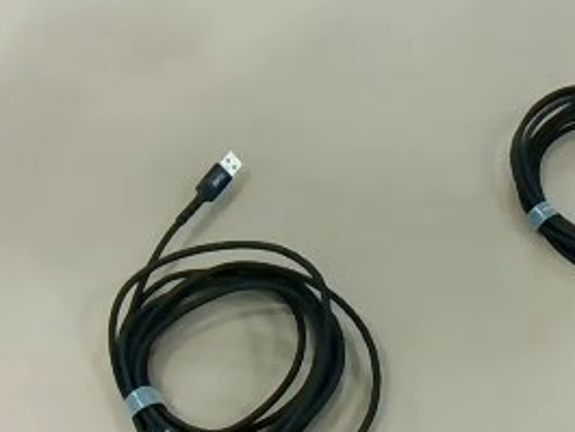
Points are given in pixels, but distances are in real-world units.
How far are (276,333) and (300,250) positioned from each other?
57 millimetres

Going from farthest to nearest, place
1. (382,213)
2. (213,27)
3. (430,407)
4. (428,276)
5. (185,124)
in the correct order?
(213,27) > (185,124) > (382,213) > (428,276) > (430,407)

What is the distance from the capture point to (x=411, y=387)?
405 millimetres

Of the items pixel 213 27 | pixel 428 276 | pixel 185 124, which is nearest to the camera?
pixel 428 276

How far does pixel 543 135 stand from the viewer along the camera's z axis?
0.483 metres

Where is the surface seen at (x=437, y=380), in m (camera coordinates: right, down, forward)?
(0.079, 0.088, 0.405)

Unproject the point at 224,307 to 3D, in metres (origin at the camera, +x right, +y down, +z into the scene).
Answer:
(-0.036, 0.052, 0.447)

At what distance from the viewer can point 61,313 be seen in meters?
0.457

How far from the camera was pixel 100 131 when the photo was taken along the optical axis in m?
0.543

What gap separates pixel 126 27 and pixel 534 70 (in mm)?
317

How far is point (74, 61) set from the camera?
59.2 cm

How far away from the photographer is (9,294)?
18.48 inches

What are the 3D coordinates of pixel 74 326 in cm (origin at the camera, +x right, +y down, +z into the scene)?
(-12.6, 6.4, 45.0)

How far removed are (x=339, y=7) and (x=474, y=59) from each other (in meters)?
0.117

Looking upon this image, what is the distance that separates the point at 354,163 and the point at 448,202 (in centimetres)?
6.6

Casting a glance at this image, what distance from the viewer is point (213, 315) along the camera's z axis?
1.458ft

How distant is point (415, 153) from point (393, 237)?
69mm

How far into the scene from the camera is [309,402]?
39.0 centimetres

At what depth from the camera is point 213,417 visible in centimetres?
40.7

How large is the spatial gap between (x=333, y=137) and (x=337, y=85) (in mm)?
49

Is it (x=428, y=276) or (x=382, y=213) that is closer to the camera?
(x=428, y=276)

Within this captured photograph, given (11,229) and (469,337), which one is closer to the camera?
(469,337)
